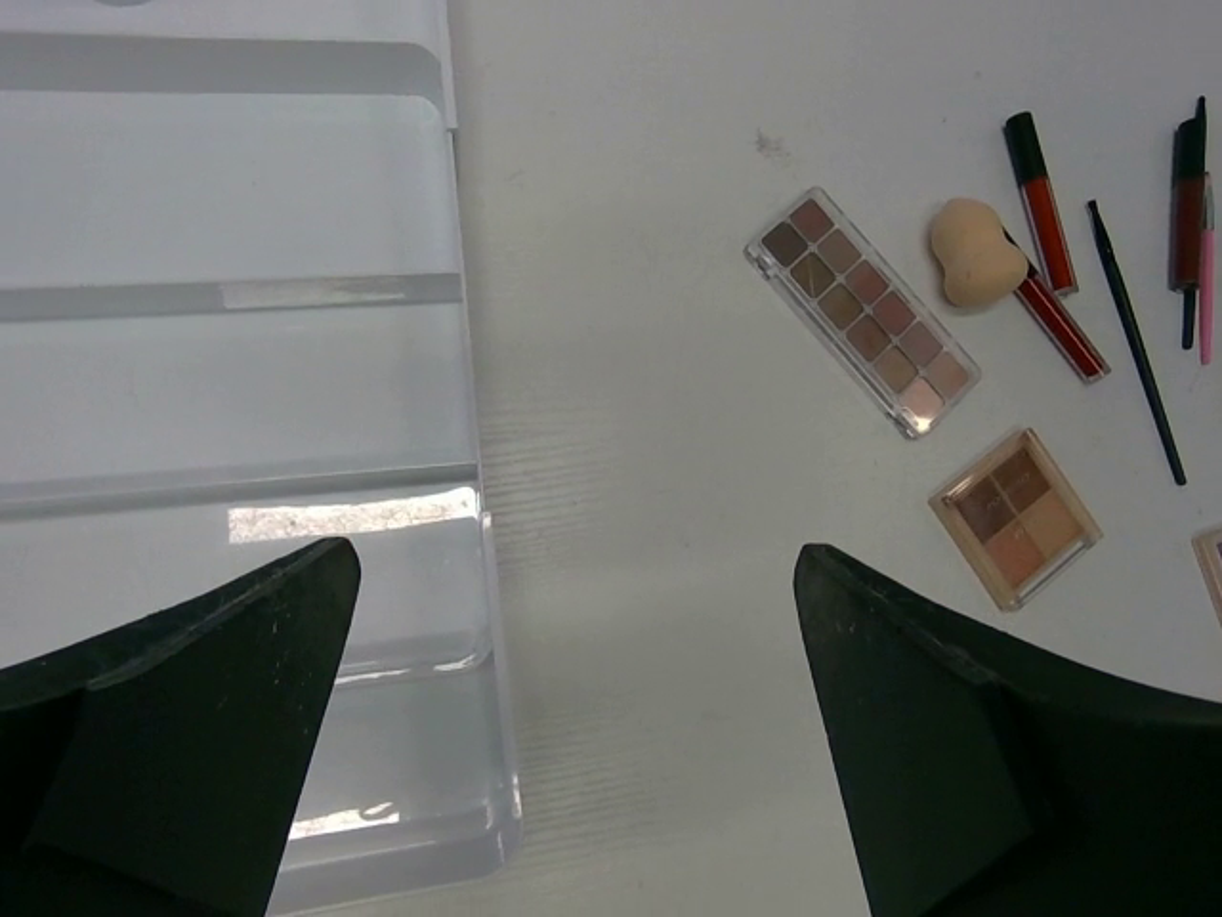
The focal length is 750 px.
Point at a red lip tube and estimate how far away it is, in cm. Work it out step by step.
Pixel: (1041, 176)
Edge pixels: (1014, 114), (1064, 293)
Apparent span = sqrt((1064 - 1014)^2 + (293 - 114)^2) = 186 px
Real span: about 10.2 cm
Distance = focal length * real span / apparent span = 750 * 10.2 / 186 = 41.1 cm
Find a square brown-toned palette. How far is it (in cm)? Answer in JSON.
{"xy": [1016, 516], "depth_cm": 37.0}
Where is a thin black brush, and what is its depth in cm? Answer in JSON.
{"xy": [1137, 346], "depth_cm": 40.1}
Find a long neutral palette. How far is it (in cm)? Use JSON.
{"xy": [863, 310], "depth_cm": 37.2}
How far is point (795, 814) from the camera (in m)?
0.331
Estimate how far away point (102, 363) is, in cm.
30.3
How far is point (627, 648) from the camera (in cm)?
32.8
